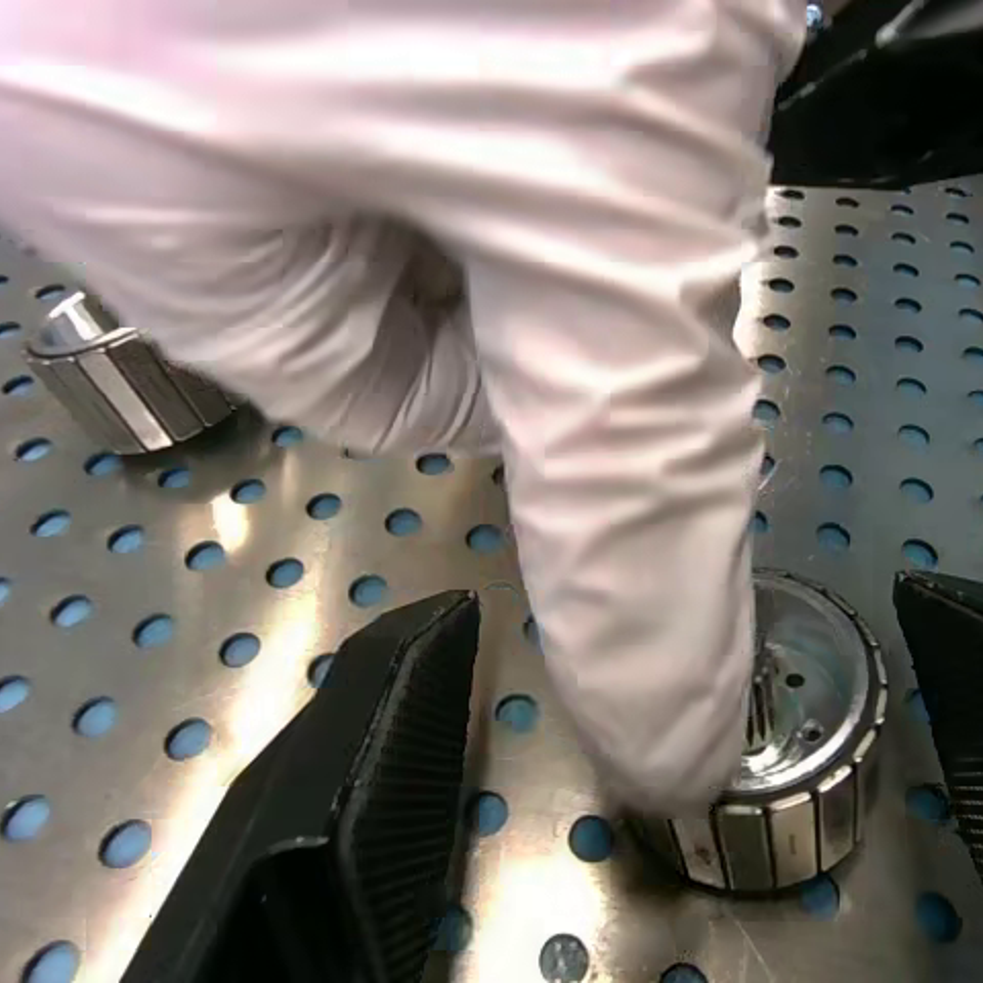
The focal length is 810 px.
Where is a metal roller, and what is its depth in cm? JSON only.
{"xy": [785, 820], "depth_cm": 8.6}
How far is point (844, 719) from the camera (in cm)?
9.0
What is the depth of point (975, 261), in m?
0.190
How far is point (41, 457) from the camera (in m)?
0.144
